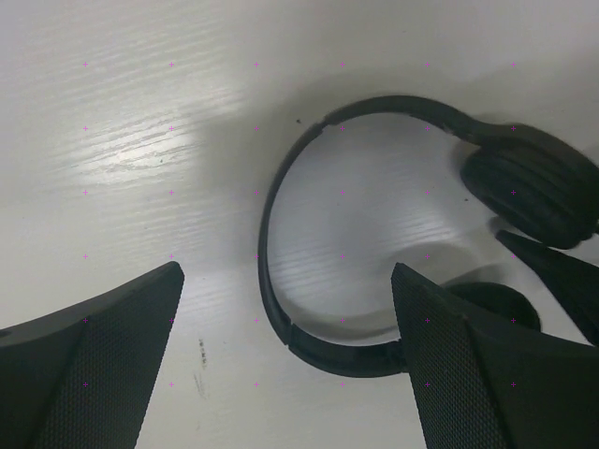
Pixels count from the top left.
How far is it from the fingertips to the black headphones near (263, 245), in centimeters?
7.5
